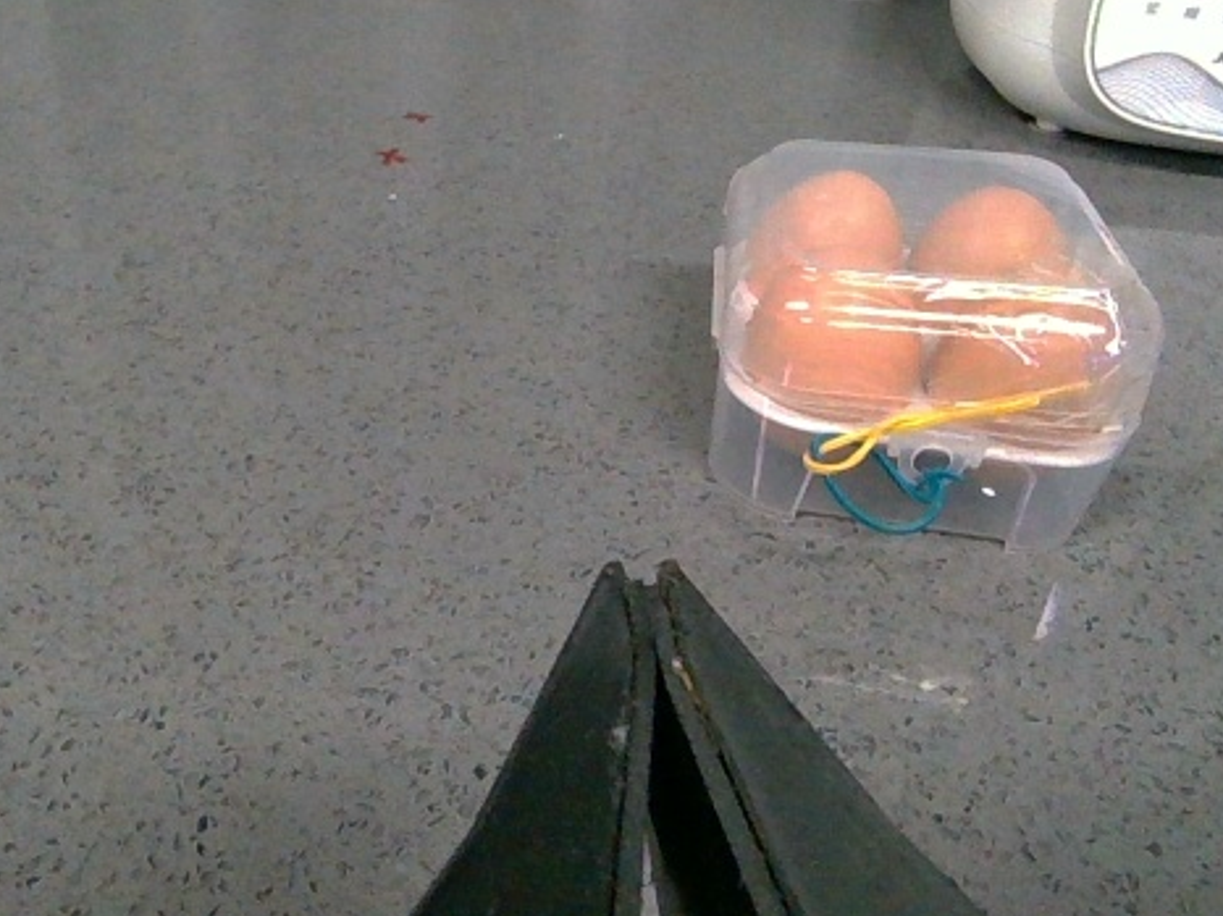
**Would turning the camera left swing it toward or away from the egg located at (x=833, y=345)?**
away from

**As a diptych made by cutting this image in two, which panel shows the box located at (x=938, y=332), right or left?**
right

